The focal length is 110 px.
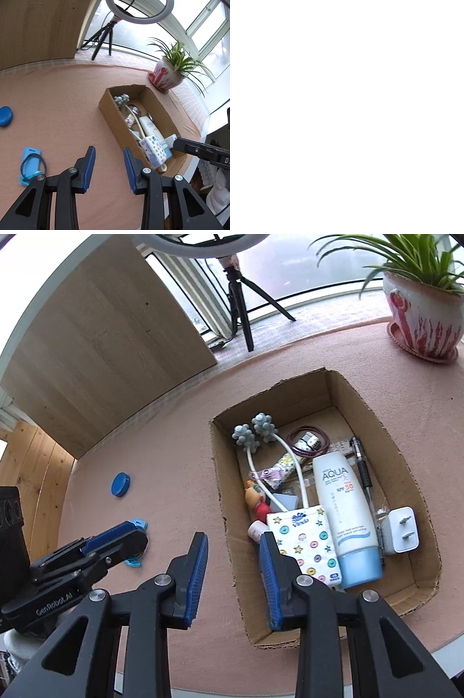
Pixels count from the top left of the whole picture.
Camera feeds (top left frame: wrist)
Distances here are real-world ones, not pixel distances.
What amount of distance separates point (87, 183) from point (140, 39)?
2.764 ft

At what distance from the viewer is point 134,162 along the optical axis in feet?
0.286

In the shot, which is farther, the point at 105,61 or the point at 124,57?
the point at 124,57

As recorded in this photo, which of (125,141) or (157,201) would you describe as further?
(125,141)

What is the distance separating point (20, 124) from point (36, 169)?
10.7 centimetres

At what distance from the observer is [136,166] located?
0.082 metres

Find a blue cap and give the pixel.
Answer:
[4,116]

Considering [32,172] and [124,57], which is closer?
[32,172]

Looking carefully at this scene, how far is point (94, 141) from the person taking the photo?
9.19 inches

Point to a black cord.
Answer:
(45, 166)

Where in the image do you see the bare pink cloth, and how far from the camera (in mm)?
(60,99), 250 mm

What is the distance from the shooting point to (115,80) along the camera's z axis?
0.392 m

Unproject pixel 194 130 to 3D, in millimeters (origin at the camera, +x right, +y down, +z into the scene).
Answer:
(467, 81, 514)

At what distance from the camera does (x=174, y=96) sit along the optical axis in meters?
0.590

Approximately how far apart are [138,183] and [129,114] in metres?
0.239

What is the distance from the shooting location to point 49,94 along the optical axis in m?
0.243

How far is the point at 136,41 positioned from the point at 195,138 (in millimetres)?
725

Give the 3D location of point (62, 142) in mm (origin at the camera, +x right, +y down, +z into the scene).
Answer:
(-106, 56, 200)

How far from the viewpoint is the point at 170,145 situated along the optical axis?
0.276 m

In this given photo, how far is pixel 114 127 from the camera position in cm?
25.0
